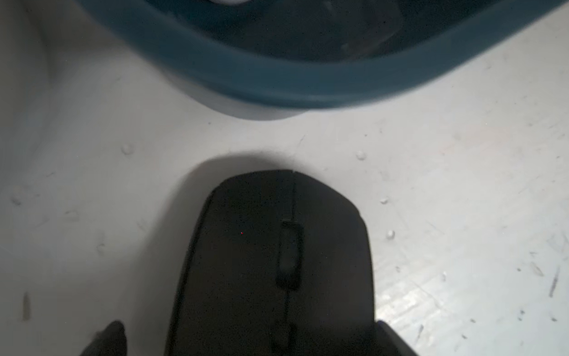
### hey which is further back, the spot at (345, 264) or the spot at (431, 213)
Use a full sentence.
Of the spot at (345, 264) and the spot at (431, 213), the one sitting further away is the spot at (431, 213).

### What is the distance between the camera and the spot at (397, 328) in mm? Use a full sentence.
From the viewpoint of this photo, the spot at (397, 328) is 119 millimetres away.

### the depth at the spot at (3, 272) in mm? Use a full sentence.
From the viewpoint of this photo, the spot at (3, 272) is 89 millimetres away.

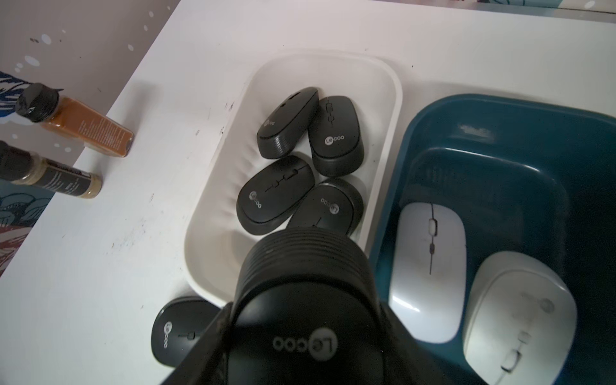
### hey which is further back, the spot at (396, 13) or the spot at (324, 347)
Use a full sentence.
Of the spot at (396, 13) and the spot at (324, 347), the one sitting further away is the spot at (396, 13).

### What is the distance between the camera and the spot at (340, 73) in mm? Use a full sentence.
From the viewpoint of this photo, the spot at (340, 73) is 237 millimetres away.

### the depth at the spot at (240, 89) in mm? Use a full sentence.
From the viewpoint of this photo, the spot at (240, 89) is 326 millimetres away.

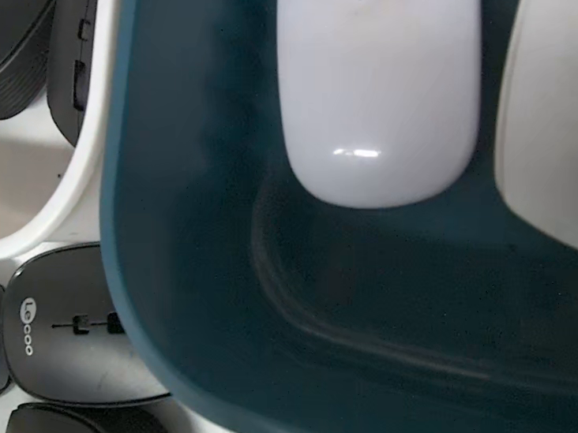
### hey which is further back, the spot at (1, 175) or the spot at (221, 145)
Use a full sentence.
Of the spot at (1, 175) and the spot at (221, 145), the one sitting further away is the spot at (1, 175).

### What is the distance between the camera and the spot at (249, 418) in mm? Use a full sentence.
From the viewpoint of this photo, the spot at (249, 418) is 110 millimetres away.

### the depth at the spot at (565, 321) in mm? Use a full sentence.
From the viewpoint of this photo, the spot at (565, 321) is 146 millimetres away.

